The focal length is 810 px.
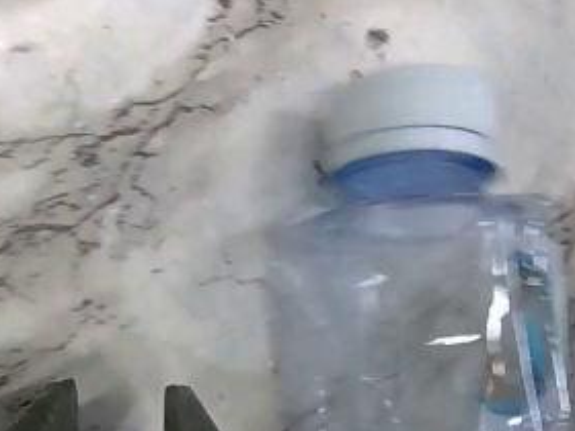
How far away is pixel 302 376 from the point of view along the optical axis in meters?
0.178

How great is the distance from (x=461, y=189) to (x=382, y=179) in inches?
0.58

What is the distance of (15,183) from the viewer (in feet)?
0.464

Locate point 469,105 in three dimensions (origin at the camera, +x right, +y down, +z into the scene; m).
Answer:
(0.033, -0.020, 0.162)

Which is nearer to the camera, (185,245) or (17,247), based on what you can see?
(17,247)

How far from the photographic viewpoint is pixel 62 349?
0.146 meters

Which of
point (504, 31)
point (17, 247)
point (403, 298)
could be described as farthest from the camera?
point (504, 31)

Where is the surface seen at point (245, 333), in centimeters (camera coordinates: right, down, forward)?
(-0.9, 2.5, 17.2)

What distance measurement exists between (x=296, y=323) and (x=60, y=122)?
0.068m

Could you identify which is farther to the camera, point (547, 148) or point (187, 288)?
point (547, 148)

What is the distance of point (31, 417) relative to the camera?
11.7 centimetres

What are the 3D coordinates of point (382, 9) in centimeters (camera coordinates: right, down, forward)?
(2.1, -4.7, 19.7)

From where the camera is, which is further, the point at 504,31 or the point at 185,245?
the point at 504,31

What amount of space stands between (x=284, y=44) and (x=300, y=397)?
0.252 feet

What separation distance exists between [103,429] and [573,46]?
0.170 meters

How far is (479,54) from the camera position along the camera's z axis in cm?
21.8

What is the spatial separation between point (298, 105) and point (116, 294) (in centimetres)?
6.0

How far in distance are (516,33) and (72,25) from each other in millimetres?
126

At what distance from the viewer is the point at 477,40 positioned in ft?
0.714

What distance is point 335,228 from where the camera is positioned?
0.584ft

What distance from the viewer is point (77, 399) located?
0.146 meters

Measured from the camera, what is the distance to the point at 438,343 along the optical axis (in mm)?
156

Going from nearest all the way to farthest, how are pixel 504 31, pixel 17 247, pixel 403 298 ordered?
pixel 17 247
pixel 403 298
pixel 504 31
